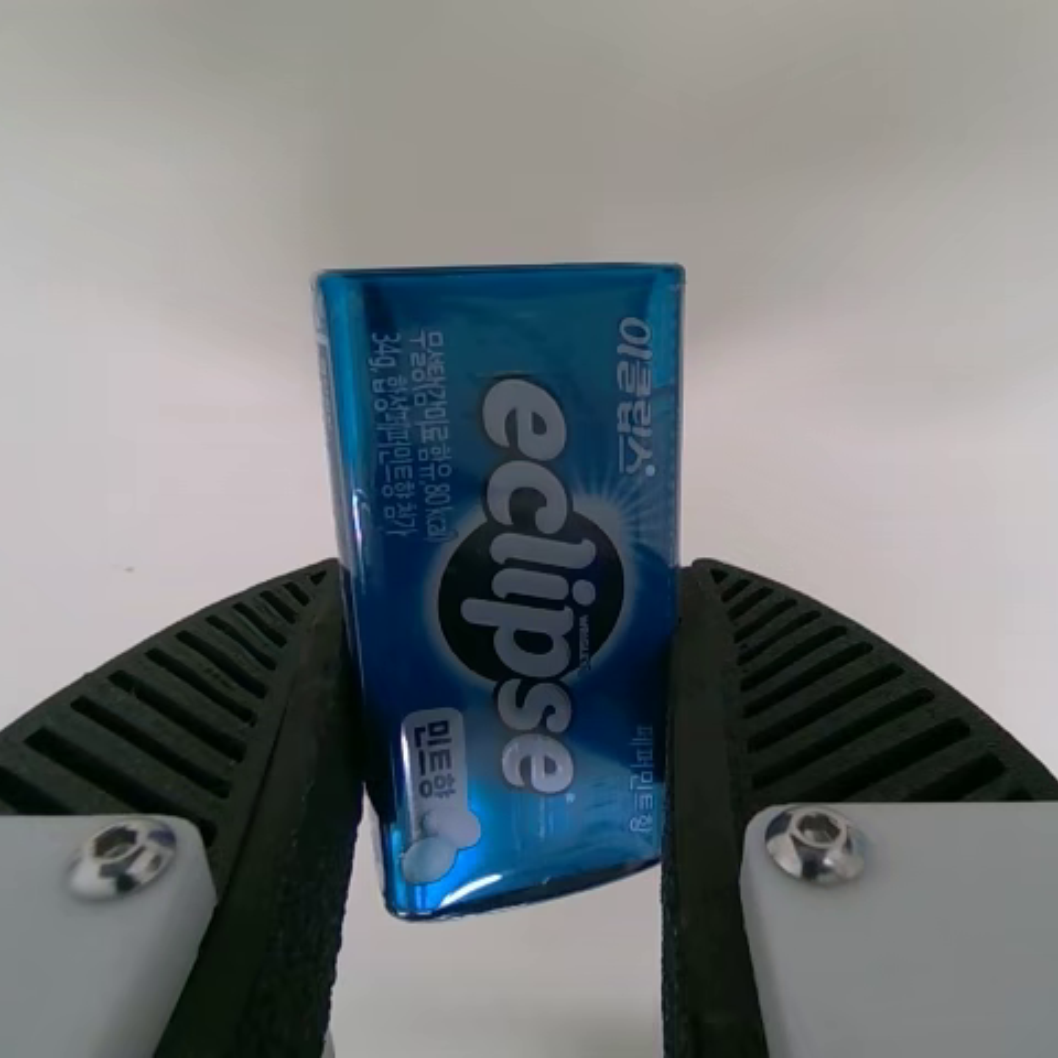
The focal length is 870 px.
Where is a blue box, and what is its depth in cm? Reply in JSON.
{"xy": [505, 397], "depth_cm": 9.1}
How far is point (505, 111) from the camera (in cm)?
17.2
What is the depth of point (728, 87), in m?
0.167
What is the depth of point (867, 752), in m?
0.079
